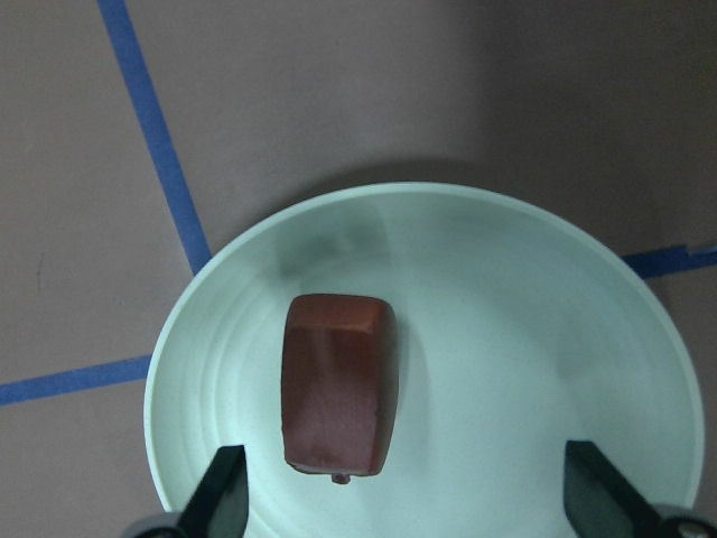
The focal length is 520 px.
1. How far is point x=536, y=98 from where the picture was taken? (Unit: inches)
Depth: 7.0 in.
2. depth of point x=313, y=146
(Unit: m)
Estimated at 0.189 m.
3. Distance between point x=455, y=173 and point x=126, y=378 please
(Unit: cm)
Straight line: 16.1 cm.
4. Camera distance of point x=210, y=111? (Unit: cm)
Close to 19.0 cm.
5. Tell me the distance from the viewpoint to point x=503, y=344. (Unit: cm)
Roughly 19.6 cm from the viewpoint.
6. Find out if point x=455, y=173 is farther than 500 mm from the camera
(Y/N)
N
